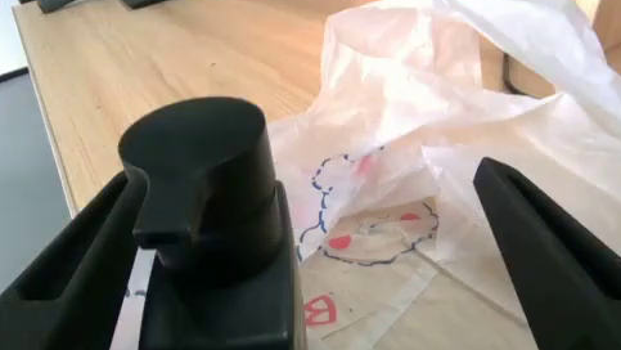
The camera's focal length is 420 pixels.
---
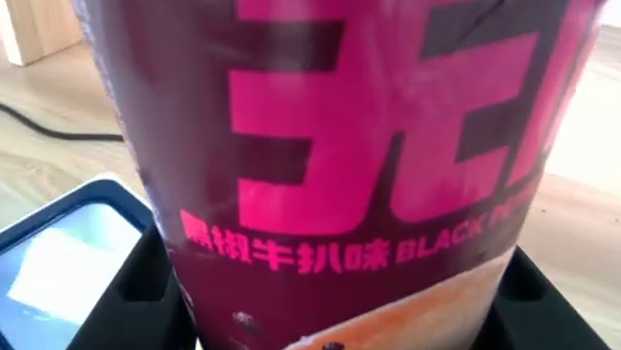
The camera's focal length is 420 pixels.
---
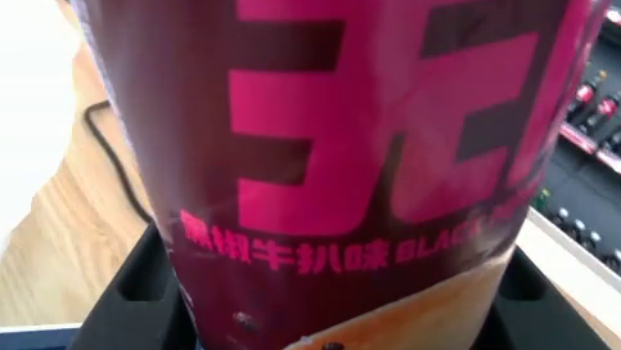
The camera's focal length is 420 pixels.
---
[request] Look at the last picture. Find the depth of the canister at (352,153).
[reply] Approx. 4.5 centimeters.
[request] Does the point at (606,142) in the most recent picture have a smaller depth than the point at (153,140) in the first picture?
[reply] No.
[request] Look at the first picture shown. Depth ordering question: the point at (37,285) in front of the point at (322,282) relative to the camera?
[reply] Yes.
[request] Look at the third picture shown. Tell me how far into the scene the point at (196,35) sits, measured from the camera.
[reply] Approx. 4.0 centimeters.
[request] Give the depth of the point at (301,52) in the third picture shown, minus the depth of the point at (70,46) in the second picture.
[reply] -46.8 centimeters.
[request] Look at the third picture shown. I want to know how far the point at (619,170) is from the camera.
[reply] Approx. 144.5 centimeters.
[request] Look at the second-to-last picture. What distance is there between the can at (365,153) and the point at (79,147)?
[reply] Approx. 36.7 centimeters.
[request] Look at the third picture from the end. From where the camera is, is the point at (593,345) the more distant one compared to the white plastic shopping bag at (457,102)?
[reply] No.
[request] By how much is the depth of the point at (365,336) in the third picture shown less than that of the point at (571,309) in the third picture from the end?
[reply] 2.0 centimeters.
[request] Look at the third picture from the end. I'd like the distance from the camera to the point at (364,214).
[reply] Approx. 24.8 centimeters.
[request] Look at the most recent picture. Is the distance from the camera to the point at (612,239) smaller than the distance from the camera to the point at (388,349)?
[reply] No.
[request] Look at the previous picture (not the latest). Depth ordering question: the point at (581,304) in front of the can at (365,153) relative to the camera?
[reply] No.
